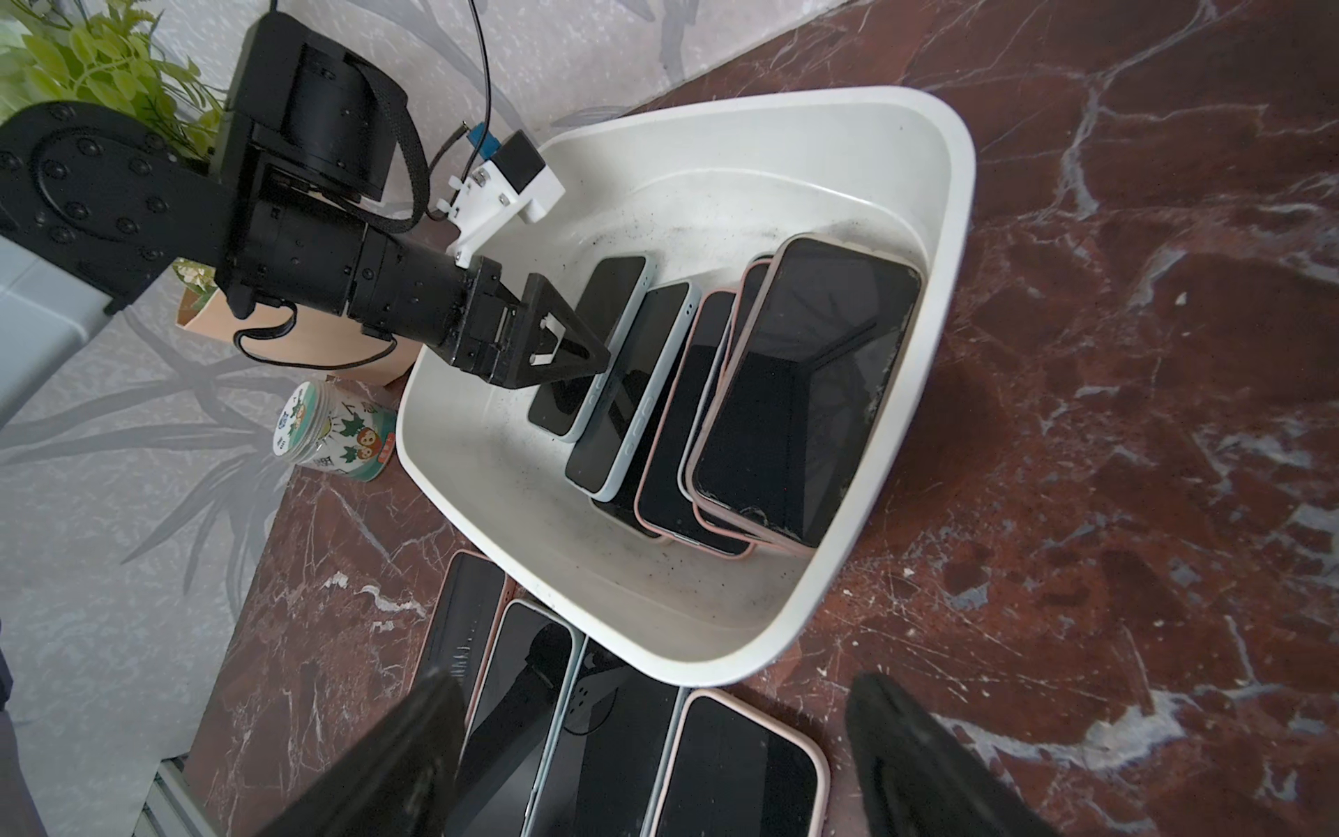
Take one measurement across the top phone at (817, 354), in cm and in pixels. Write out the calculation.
Actual size ≈ 15.4 cm
Edge pixels: (745, 529), (862, 248)
Apparent size = √((862 - 745)² + (529 - 248)²) = 304 px
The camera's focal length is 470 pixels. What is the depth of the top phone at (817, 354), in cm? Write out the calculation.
Depth = focal length · actual size / apparent size = 470 · 15.4 / 304 = 23.8 cm
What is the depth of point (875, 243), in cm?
28.3
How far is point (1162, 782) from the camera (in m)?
0.166
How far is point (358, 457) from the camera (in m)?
0.496
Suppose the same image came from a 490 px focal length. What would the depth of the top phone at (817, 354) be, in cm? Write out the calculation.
Depth = focal length · actual size / apparent size = 490 · 15.4 / 304 = 24.8 cm
